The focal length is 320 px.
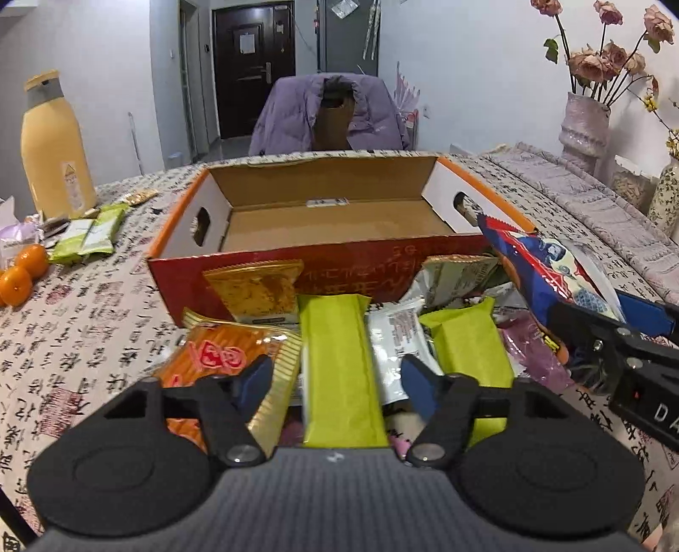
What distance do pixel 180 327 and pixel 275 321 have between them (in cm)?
8.9

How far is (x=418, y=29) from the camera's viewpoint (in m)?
1.553

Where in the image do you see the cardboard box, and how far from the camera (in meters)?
(323, 255), 0.220 meters

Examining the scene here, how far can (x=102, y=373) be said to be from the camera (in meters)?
0.201

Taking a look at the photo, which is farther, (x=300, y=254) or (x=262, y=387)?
(x=300, y=254)

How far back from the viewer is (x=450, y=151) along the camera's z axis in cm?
151.6

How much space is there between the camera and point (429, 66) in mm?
1559

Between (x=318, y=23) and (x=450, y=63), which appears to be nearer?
(x=450, y=63)

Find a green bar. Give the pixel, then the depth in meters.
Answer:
[338, 365], 0.171 meters

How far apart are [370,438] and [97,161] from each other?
3.198m

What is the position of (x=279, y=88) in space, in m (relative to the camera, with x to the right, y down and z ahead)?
(-0.221, -0.756, 1.053)

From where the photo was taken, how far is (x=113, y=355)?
0.713 ft

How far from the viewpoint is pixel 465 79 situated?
1.231 metres

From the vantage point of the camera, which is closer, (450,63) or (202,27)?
(450,63)

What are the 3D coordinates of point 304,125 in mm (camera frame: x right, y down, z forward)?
(-120, -598, 1091)

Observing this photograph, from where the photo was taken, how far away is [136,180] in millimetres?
605

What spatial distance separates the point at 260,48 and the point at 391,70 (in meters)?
2.541

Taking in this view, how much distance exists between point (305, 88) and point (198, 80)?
3195 mm

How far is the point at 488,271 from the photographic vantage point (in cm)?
23.2
